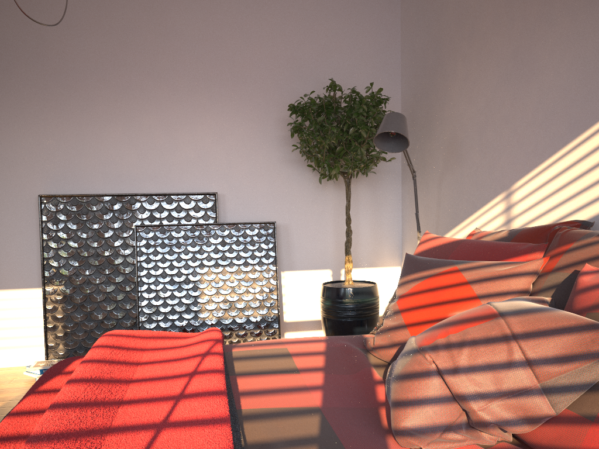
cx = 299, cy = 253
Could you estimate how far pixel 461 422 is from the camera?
127 centimetres

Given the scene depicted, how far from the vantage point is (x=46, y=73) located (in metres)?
3.68

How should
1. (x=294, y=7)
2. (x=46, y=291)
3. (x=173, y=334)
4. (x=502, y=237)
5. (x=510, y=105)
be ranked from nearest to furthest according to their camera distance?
(x=173, y=334) < (x=502, y=237) < (x=510, y=105) < (x=46, y=291) < (x=294, y=7)

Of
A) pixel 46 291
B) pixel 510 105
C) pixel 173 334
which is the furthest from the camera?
pixel 46 291

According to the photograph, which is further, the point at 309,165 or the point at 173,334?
the point at 309,165

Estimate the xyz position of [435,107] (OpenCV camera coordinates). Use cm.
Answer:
(94, -101, 359)

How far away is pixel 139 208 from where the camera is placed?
3785 millimetres

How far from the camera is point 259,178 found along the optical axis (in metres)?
4.02

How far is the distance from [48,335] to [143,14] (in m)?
2.41

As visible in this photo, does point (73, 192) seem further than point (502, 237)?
Yes

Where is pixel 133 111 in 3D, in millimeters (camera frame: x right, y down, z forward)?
(-1223, -1042, 3808)

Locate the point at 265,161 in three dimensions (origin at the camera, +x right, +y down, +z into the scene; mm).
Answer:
(-265, -708, 4015)

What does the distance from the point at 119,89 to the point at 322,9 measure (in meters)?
1.66

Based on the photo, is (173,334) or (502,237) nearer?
(173,334)

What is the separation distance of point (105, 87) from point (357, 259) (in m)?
2.31

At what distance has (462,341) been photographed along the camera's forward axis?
52.4 inches

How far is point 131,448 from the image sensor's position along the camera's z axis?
3.78ft

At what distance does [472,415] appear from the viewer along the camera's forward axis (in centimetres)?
125

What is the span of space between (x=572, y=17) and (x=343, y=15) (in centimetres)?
215

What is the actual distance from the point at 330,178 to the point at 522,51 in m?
1.59

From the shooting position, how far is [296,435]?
129cm

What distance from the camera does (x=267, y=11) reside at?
394cm

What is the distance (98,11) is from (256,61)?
1.17 m
